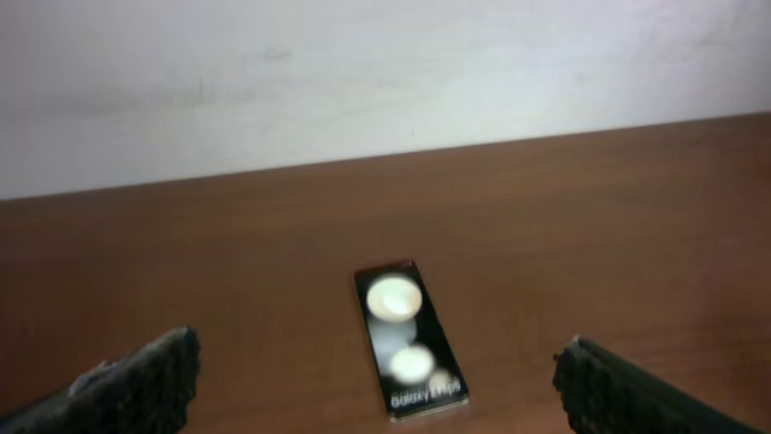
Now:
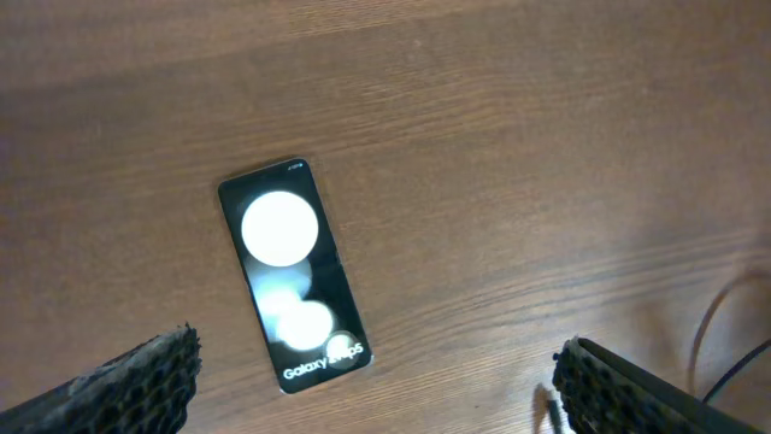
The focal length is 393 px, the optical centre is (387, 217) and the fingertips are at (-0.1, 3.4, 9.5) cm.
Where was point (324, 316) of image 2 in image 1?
[426, 356]
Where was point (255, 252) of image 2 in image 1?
[375, 311]
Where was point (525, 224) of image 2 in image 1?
[593, 308]
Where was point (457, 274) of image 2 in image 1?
[538, 340]
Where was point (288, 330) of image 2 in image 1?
[396, 366]
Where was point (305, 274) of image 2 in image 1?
[412, 328]
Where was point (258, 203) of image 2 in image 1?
[379, 283]
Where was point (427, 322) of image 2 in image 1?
[516, 376]
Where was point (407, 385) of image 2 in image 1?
[505, 428]
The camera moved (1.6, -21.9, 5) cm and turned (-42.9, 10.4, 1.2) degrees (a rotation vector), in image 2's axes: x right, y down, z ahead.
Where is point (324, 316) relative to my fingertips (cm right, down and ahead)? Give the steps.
Match in image 1: (426, 356)
Lens distortion: small
Corrected for the turn = (426, 356) rotated by (42.9, -10.4, -1.2) degrees = (351, 46)
Disparity in y = 46 - 316 = -270 px
Pixels from centre = 46 - 217 = -171 px
Depth = (focal length × move down - pixels from centre × move ahead) / disparity = (393 × (-21.9) - (-171) × 5) / (-270) = (-8606.7 - (-855)) / (-270) = -7751.7 / (-270) = 28.7 cm
Right of the camera = (x - centre x) × depth / focal length = (324 - 387) × 28.7 / 393 = -4.6 cm
Down from the camera = (y - centre y) × depth / focal length = (316 - 217) × 28.7 / 393 = 7.2 cm
From the fingertips = (right, down, depth) - fingertips = (-4.6, 7.2, 28.7) - (-0.1, 3.4, 9.5) = (-4.5, 3.8, 19.2) cm
If I closed now, would that point be between the fingertips? no
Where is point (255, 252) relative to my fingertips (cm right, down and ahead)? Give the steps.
Match in image 1: (375, 311)
Lens distortion: small
Corrected for the turn = (375, 311) rotated by (42.9, -10.4, -1.2) degrees = (292, -6)
Disparity in y = -6 - 252 = -258 px
Pixels from centre = -6 - 217 = -223 px
Depth = (focal length × move down - pixels from centre × move ahead) / disparity = (393 × (-21.9) - (-223) × 5) / (-258) = (-8606.7 - (-1115)) / (-258) = -7491.7 / (-258) = 29.0 cm
Right of the camera = (x - centre x) × depth / focal length = (255 - 387) × 29.0 / 393 = -9.7 cm
Down from the camera = (y - centre y) × depth / focal length = (252 - 217) × 29.0 / 393 = 2.6 cm
From the fingertips = (right, down, depth) - fingertips = (-9.7, 2.6, 29.0) - (-0.1, 3.4, 9.5) = (-9.6, -0.8, 19.5) cm
If I closed now, would that point be between the fingertips? no
